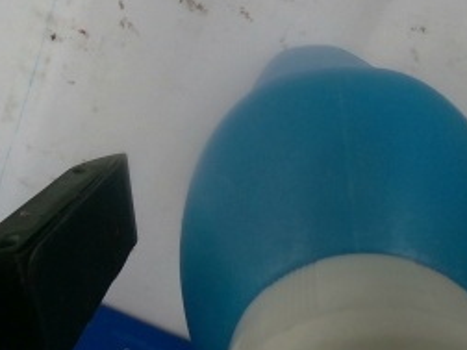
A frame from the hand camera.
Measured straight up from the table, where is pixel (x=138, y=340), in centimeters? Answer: About 1.6 cm.
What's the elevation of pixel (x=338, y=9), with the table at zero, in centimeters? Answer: About 0.0 cm.
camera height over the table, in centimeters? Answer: About 22.1 cm.
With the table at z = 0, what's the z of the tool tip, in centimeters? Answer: About 11.2 cm.
